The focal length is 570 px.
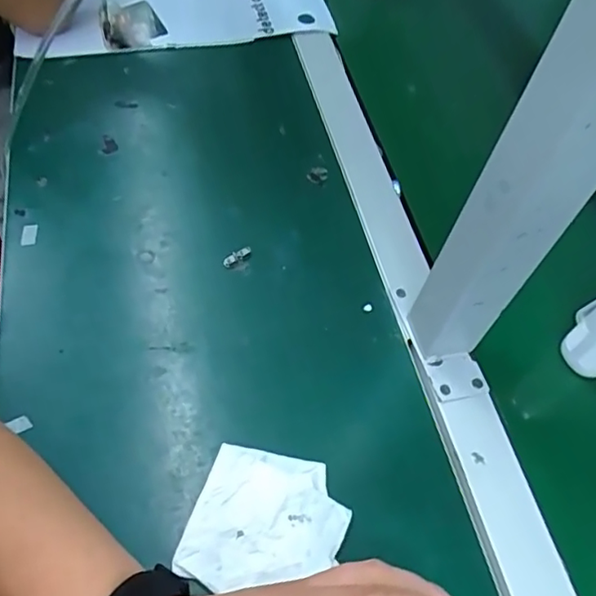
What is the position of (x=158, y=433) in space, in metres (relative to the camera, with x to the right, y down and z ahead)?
(-0.094, 0.091, 0.369)

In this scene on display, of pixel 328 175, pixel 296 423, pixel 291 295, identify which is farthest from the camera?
pixel 328 175

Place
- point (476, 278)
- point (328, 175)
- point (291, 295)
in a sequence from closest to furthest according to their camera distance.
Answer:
point (476, 278), point (291, 295), point (328, 175)

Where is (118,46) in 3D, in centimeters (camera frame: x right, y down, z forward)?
(-19.0, -26.5, 59.5)

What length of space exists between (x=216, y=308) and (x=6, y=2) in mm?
413

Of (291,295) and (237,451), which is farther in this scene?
(291,295)

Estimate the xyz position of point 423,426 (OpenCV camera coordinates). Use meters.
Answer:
(0.086, 0.090, 0.399)

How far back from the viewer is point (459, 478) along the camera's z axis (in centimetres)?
38.0

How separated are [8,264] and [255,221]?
0.203 m

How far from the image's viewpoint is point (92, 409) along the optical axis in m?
0.373

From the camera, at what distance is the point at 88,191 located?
486 millimetres

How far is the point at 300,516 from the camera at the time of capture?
1.128 ft

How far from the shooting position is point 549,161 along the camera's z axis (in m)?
0.270

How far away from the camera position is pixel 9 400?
0.371 m

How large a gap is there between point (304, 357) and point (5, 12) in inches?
19.65

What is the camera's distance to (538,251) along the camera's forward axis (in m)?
0.329

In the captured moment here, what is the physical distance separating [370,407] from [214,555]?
0.148 metres

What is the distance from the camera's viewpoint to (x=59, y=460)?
1.150 ft

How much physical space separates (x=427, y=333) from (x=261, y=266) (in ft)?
0.456

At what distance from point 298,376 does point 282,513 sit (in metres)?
0.106

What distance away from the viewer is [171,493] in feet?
1.136

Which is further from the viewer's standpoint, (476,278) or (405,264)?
(405,264)

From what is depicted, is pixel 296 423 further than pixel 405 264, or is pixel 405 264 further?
pixel 405 264
